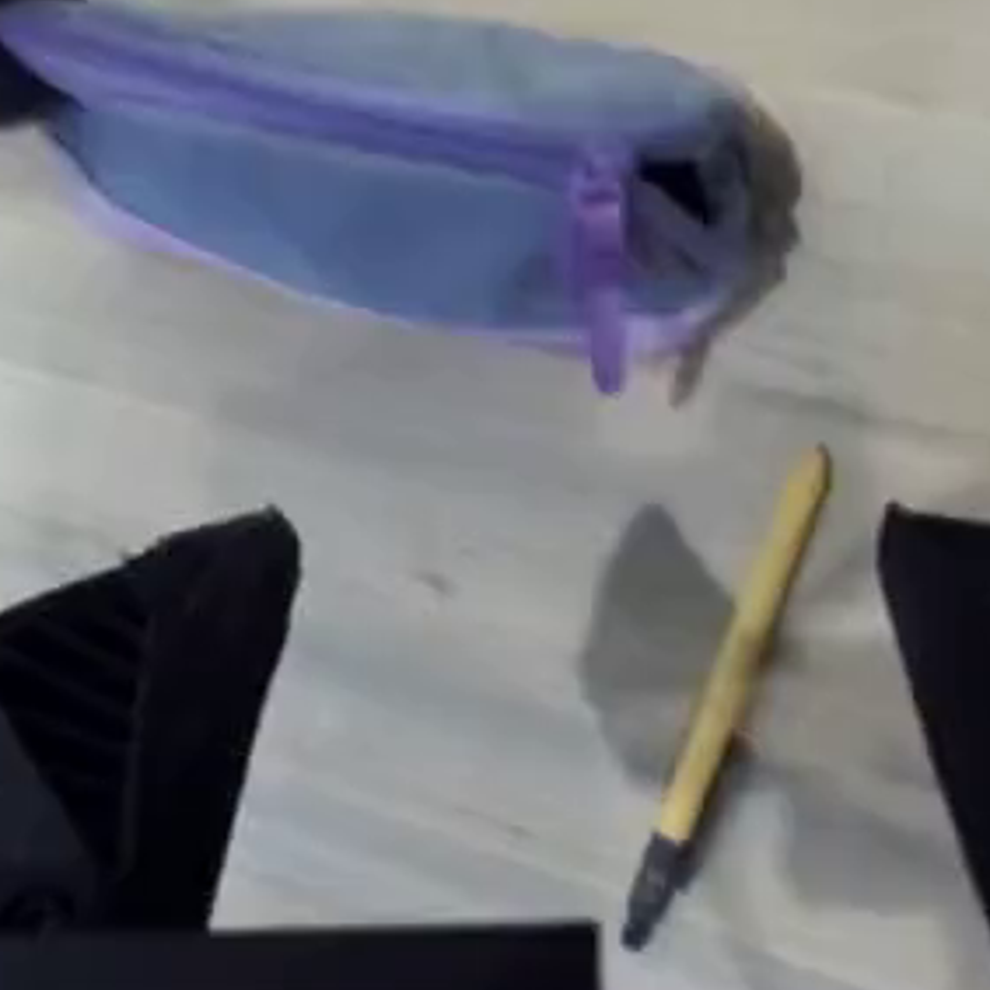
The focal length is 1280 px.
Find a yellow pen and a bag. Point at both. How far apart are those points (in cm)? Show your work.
Yellow pen: pixel (722, 704), depth ≈ 34.9 cm
Bag: pixel (467, 176), depth ≈ 29.2 cm
Gap in the image plane ≈ 14.7 cm
Depth gap = 34.9 - 29.2 = 5.7 cm
Distance = sqrt(gap in the image plane^2 + depth gap^2) = sqrt(14.7^2 + 5.7^2) = 15.8 cm
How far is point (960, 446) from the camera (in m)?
0.343
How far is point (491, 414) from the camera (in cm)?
38.0
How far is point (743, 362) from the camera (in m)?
0.360
